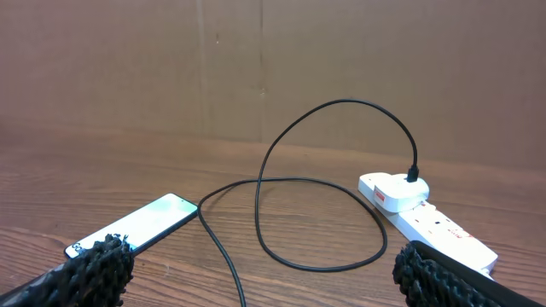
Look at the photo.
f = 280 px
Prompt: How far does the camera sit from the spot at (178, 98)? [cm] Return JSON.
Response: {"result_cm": 66.8}

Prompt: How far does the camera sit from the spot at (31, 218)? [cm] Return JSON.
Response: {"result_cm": 40.1}

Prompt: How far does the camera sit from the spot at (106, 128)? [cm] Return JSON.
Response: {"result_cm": 74.7}

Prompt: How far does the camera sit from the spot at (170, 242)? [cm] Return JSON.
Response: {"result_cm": 35.8}

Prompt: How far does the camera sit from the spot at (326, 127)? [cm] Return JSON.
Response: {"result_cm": 61.4}

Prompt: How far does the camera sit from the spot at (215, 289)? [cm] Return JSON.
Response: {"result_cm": 29.5}

